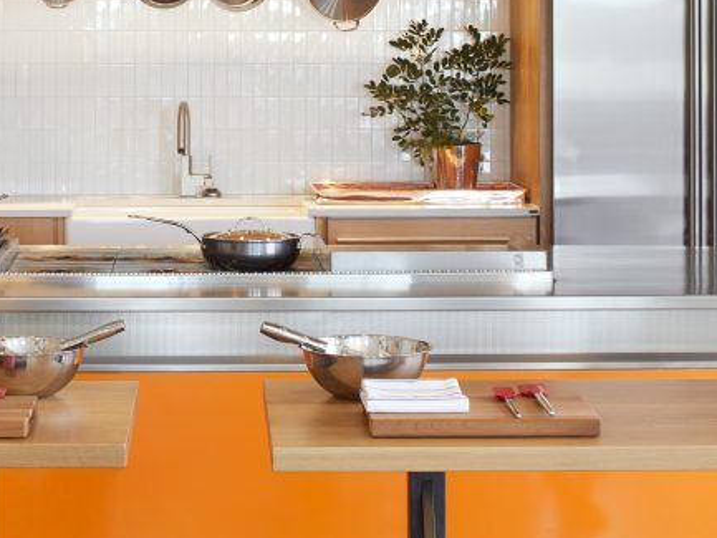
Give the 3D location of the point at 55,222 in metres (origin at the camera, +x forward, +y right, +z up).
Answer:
(6.75, -1.13, 0.17)

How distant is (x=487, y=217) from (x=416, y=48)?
92 cm

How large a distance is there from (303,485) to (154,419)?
0.41 m

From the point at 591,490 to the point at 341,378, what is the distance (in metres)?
1.47

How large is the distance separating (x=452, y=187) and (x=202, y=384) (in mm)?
2835

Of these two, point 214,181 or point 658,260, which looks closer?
point 658,260

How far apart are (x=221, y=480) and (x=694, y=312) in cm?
125

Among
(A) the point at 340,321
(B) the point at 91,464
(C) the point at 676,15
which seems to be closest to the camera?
(B) the point at 91,464

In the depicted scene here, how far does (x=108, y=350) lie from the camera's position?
450 cm

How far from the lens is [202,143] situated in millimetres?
7469

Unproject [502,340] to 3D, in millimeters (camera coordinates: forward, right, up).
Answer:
(4561, 357, -177)

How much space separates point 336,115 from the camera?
24.6 ft

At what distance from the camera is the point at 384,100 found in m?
7.41

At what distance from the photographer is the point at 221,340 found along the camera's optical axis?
451 centimetres

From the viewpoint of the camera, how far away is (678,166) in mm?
7053

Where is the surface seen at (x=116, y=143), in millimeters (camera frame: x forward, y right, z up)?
(7433, -992, 517)

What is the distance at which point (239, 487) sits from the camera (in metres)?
4.57

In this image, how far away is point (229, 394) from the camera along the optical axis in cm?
453

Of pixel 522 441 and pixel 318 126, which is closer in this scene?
pixel 522 441

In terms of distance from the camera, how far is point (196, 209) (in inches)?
276

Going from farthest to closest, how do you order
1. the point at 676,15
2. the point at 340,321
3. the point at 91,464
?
the point at 676,15 > the point at 340,321 > the point at 91,464

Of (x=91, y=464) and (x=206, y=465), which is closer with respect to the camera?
(x=91, y=464)

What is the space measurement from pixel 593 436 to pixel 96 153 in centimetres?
463
